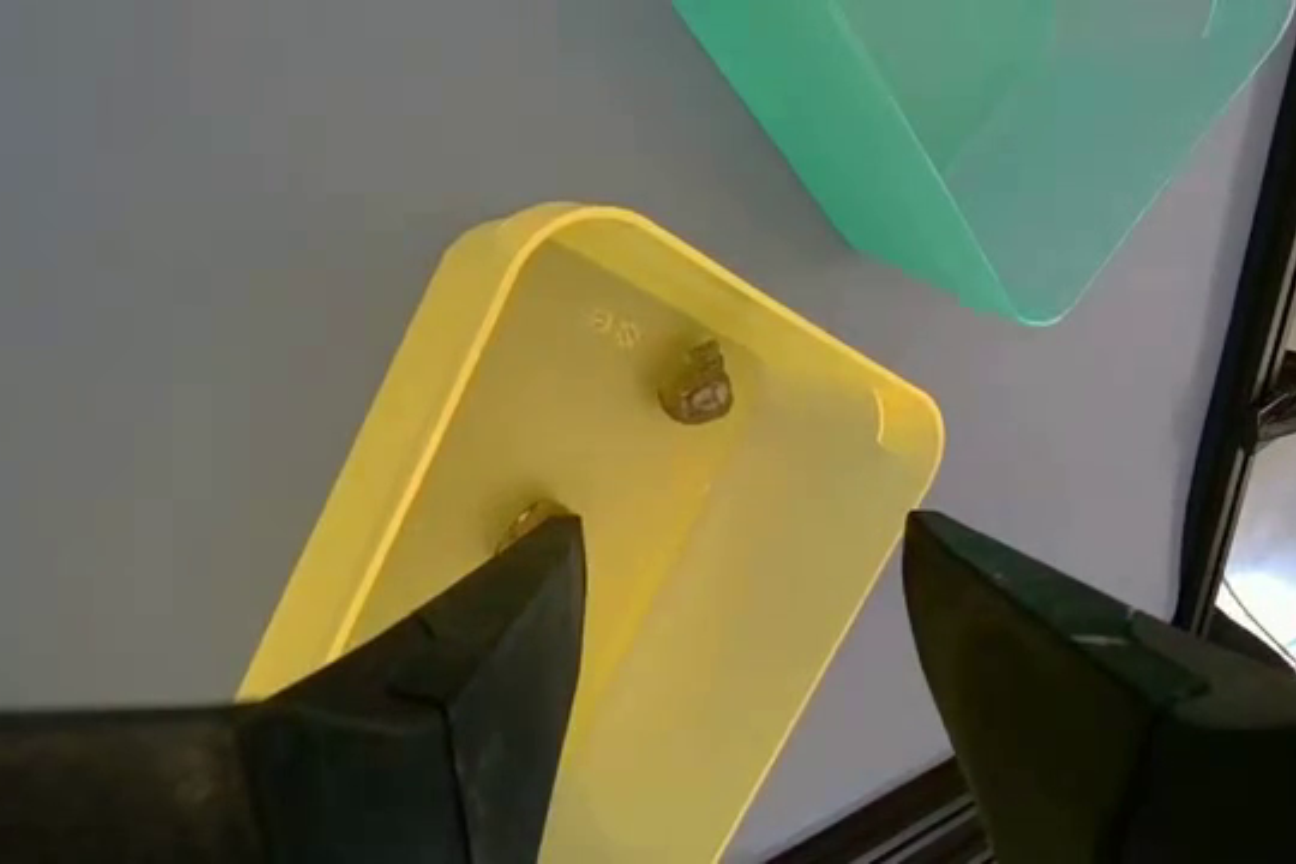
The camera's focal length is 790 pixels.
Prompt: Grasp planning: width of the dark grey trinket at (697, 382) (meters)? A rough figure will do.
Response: 0.02 meters

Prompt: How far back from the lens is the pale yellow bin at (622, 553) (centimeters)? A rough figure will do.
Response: 24 centimeters

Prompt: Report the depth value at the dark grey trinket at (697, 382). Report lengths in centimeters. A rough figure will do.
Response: 22 centimeters

